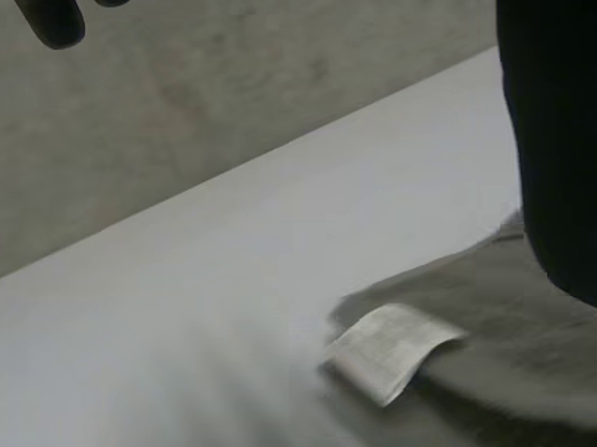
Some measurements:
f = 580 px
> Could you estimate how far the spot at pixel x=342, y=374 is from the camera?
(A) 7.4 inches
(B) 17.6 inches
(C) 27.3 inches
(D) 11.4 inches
(D) 11.4 inches
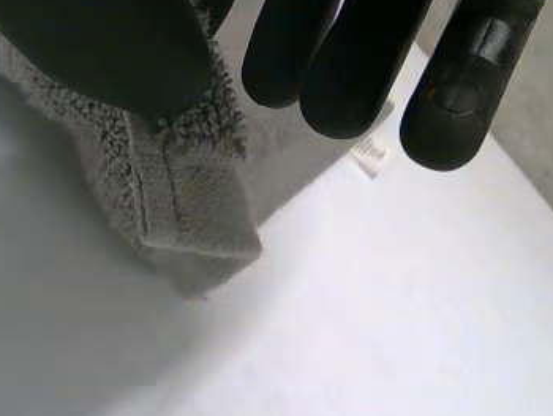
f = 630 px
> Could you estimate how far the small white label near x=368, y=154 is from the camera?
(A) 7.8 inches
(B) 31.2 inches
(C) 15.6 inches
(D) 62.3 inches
(C) 15.6 inches
